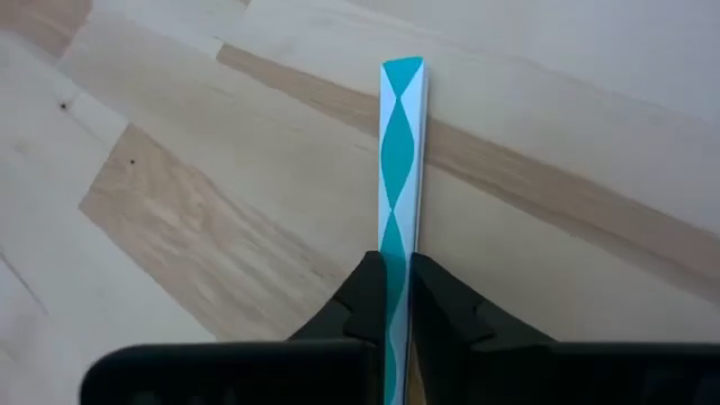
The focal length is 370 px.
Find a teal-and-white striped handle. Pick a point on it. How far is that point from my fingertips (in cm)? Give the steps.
Where the fingertips would meet: pixel (397, 269), depth ≈ 11.0 cm
Teal-and-white striped handle: pixel (403, 74), depth ≈ 11.0 cm
Forward = object depth - fingertip depth = 11.0 - 11.0 = 0.0 cm
Right of the fingertips ≈ 0.2 cm
Down from the fingertips ≈ -5.9 cm
Total distance = √(forward² + right² + down²) = √(0.0² + 0.2² + (-5.9)²) = 5.9 cm
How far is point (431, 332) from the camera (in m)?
0.075
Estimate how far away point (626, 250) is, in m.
0.091
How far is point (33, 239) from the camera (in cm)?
16.0
